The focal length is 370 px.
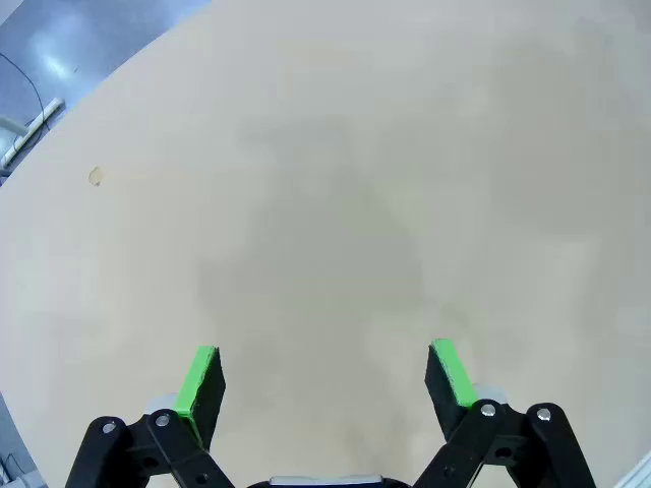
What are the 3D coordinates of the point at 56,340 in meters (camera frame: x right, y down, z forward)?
(-0.252, 0.084, 0.275)

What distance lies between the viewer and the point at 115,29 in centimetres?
141.9

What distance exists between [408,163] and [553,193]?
118 mm

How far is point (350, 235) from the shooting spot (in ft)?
0.842

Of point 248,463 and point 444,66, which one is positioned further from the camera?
point 444,66

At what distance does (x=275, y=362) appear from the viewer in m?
0.252

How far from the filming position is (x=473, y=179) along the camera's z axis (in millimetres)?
252

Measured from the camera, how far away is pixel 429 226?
0.251m

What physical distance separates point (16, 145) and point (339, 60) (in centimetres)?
196.5

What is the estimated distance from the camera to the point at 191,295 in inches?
10.39

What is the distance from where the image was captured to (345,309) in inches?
9.88

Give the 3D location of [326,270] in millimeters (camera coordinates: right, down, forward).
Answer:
(1, 14, 255)

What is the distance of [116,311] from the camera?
27.0cm

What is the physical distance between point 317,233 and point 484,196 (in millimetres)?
125

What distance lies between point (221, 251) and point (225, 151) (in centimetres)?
7.9

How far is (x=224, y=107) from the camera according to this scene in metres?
0.281

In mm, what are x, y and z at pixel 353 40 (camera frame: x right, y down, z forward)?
(24, -178, 276)

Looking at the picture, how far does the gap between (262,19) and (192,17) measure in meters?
0.079

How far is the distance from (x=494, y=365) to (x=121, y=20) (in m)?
2.091

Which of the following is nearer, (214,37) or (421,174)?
(421,174)

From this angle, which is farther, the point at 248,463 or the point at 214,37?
the point at 214,37
